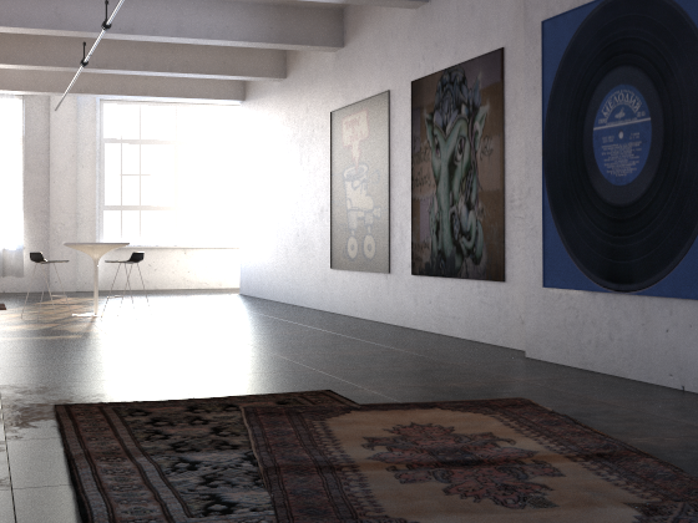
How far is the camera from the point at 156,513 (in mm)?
3847

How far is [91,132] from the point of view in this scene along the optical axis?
2160 cm

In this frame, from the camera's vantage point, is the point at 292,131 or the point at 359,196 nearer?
the point at 359,196

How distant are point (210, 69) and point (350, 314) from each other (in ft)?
16.1

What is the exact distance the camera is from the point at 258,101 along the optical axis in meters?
18.7

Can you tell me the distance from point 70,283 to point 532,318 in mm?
14255

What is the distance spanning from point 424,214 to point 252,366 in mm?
3771

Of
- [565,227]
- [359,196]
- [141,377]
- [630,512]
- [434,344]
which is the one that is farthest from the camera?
[359,196]

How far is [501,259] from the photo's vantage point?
9.90 m

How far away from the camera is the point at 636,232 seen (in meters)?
7.41

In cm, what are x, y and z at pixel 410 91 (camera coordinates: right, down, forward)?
(68, -187, 1202)

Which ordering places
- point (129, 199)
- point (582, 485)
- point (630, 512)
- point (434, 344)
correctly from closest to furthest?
point (630, 512) → point (582, 485) → point (434, 344) → point (129, 199)

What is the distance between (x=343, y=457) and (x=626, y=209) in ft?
11.7

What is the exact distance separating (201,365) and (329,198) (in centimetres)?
659

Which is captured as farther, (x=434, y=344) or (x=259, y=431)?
(x=434, y=344)

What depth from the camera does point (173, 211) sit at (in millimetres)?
22405

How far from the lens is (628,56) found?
746 cm

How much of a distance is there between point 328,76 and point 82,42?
3814 millimetres

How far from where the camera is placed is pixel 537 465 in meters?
4.50

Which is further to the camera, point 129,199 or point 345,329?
point 129,199

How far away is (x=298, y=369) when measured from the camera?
8273 mm

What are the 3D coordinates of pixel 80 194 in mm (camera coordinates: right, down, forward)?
(-5179, -1297, 21551)

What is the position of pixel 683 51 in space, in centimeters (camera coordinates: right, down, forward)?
(212, -133, 686)
